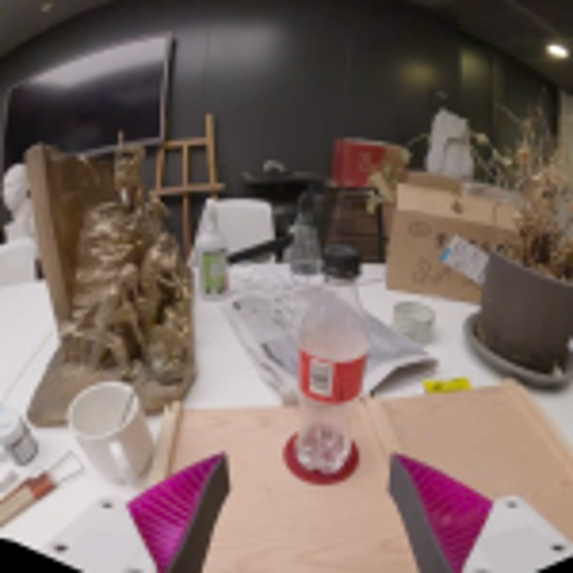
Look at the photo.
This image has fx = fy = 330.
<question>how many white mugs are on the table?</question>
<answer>There is one white mug.</answer>
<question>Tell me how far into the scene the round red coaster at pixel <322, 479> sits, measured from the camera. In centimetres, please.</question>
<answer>31.6 centimetres</answer>
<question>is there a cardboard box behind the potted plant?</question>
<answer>Yes, there is.</answer>
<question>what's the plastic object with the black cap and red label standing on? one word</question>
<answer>Coaster</answer>
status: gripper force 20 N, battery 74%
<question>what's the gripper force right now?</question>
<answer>20 N</answer>
